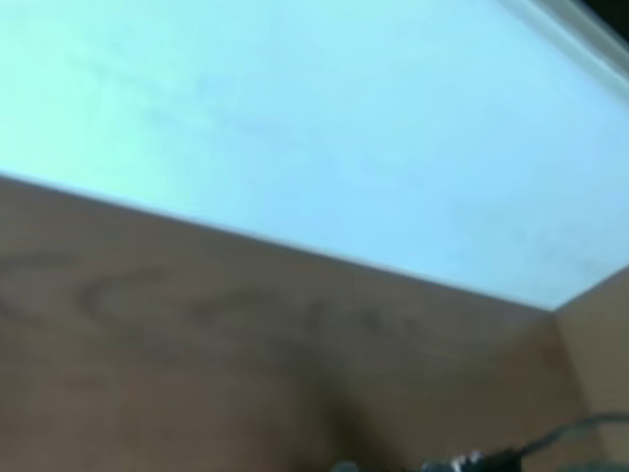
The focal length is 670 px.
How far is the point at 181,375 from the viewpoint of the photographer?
1.919 ft

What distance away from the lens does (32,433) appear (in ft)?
1.589

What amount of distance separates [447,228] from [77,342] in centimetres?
44.9

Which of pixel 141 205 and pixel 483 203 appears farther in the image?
pixel 483 203

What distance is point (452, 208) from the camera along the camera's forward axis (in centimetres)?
77.4

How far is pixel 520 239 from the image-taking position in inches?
34.42

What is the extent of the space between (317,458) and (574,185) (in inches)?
17.37

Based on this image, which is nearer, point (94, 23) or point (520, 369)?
point (94, 23)

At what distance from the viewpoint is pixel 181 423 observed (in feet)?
1.830

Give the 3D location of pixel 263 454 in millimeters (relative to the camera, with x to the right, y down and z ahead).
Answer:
(-43, 192, 591)

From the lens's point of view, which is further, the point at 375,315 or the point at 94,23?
the point at 375,315

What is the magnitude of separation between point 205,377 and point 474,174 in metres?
0.354

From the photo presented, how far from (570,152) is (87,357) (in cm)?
53.2

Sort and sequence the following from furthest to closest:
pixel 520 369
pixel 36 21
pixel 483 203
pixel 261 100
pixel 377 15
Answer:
1. pixel 520 369
2. pixel 483 203
3. pixel 261 100
4. pixel 377 15
5. pixel 36 21

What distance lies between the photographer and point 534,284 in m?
1.008

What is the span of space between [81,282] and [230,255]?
0.164 m

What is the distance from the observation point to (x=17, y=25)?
472 millimetres

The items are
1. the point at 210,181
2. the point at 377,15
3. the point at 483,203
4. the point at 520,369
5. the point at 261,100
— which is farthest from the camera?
the point at 520,369

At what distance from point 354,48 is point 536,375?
629mm

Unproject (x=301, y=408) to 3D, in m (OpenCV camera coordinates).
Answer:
(-0.011, 0.166, 0.647)

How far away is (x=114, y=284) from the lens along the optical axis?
1.949 feet

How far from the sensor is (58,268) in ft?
1.866

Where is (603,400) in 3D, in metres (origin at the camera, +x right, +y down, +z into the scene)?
(0.456, 0.260, 1.006)
